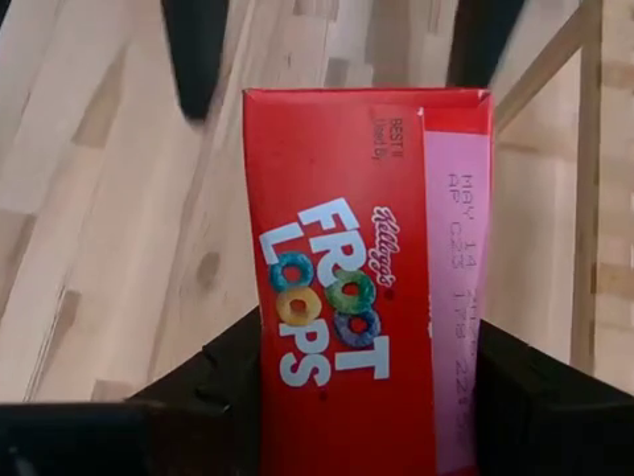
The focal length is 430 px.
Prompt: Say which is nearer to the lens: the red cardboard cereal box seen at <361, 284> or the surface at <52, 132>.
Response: red cardboard cereal box seen at <361, 284>

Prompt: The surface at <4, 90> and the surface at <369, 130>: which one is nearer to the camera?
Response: surface at <369, 130>

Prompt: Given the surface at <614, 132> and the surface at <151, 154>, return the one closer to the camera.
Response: surface at <614, 132>

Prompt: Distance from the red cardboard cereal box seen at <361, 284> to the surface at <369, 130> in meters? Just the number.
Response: 0.026

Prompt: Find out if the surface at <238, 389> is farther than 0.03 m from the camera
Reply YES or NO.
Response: YES

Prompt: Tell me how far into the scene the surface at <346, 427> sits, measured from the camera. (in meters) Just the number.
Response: 0.073

